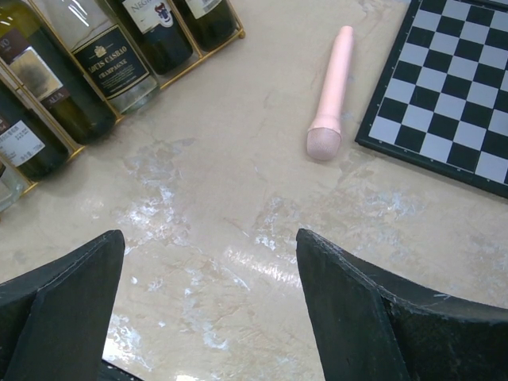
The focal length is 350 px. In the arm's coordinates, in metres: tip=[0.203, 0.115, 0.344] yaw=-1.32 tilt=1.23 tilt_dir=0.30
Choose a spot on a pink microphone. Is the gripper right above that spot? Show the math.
Pink microphone: at (325, 138)
Going straight down, the gripper lands at: (240, 316)
Gap right in the picture ≈ 0.125 m
Gap up in the picture ≈ 0.223 m
Picture right, in the arm's axes = (cos(yaw), sin(yaw)) = (cos(-1.32), sin(-1.32)) = (0.248, -0.969)
Picture up, in the arm's axes = (-sin(yaw), cos(yaw)) = (0.969, 0.248)
Move = gap right × picture right + gap up × picture up = 0.125 × (0.248, -0.969) + 0.223 × (0.969, 0.248) = (0.247, -0.066) m
Target = tip + move = (0.203, 0.115) + (0.247, -0.066) = (0.450, 0.049) m
Distance to move = √(0.247² + (-0.066)²) = 0.256 m
Lined up (within 0.02 m)? 0.256 ≥ 0.02, so no
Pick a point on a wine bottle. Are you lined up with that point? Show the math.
Wine bottle: at (25, 44)
Going straight down, the gripper lands at: (240, 316)
Gap right in the picture ≈ -0.256 m
Gap up in the picture ≈ 0.318 m
Picture right, in the arm's axes = (cos(yaw), sin(yaw)) = (cos(-1.32), sin(-1.32)) = (0.248, -0.969)
Picture up, in the arm's axes = (-sin(yaw), cos(yaw)) = (0.969, 0.248)
Move = gap right × picture right + gap up × picture up = -0.256 × (0.248, -0.969) + 0.318 × (0.969, 0.248) = (0.245, 0.327) m
Target = tip + move = (0.203, 0.115) + (0.245, 0.327) = (0.448, 0.442) m
Distance to move = √(0.245² + 0.327²) = 0.409 m
Lined up (within 0.02 m)? 0.409 ≥ 0.02, so no
